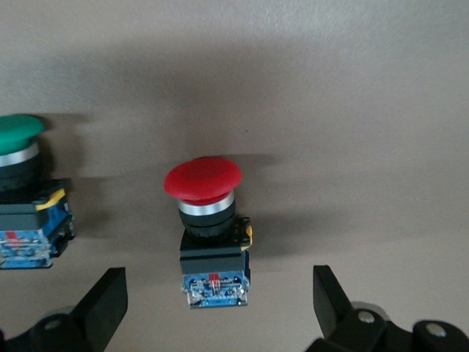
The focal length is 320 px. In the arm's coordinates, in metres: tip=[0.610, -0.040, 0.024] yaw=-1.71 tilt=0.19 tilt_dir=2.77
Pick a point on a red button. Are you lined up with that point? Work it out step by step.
Red button: at (209, 233)
Going straight down, the gripper lands at: (220, 268)
Error right in the picture: about -0.005 m
Error up in the picture: about 0.020 m
Picture right, in the arm's axes = (cos(yaw), sin(yaw)) = (cos(-1.71), sin(-1.71)) = (-0.139, -0.990)
Picture up, in the arm's axes = (-sin(yaw), cos(yaw)) = (0.990, -0.139)
Move = error right * picture right + error up * picture up = -0.005 * (-0.139, -0.990) + 0.020 * (0.990, -0.139) = (0.020, 0.002) m
New position = tip + move = (0.610, -0.040) + (0.020, 0.002) = (0.630, -0.038) m
Length of the move = sqrt(0.020^2 + 0.002^2) = 0.02010 m
Lined up (within 0.02 m)? 0.02010 >= 0.02, so no
